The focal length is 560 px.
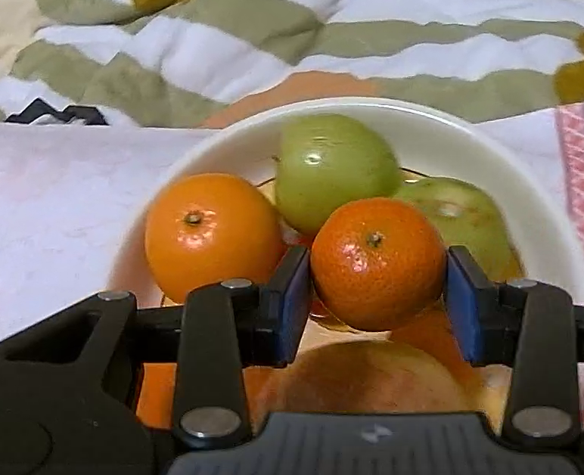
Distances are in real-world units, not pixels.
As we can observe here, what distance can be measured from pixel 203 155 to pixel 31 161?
5.84 inches

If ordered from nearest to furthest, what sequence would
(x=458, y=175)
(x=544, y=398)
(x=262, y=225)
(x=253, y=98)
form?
(x=544, y=398), (x=262, y=225), (x=458, y=175), (x=253, y=98)

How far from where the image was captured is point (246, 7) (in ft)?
1.885

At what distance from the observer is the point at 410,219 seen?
134 millimetres

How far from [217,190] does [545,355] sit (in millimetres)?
170

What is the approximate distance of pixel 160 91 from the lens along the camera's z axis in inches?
22.29

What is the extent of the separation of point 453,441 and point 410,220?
8.1 centimetres

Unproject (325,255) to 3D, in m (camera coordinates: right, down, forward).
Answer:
(0.008, 0.004, 0.136)

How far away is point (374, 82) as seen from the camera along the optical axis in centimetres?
49.4

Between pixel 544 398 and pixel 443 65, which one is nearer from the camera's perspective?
pixel 544 398

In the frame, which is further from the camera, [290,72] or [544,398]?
[290,72]

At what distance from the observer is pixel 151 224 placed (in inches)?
9.22

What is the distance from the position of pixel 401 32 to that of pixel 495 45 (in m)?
0.130

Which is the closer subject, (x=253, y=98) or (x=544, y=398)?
(x=544, y=398)

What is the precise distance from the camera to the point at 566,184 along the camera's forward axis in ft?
0.829

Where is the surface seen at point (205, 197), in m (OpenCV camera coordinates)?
(-0.035, -0.015, 0.224)

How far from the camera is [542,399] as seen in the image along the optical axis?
6.4 cm

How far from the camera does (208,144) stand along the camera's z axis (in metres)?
0.262

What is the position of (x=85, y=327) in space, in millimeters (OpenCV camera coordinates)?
(-36, 17, 94)

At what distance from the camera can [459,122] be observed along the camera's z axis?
238 millimetres

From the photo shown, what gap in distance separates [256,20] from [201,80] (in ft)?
0.292

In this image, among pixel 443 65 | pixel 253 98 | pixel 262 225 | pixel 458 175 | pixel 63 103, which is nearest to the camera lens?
pixel 262 225

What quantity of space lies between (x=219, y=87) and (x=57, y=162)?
10.80 inches
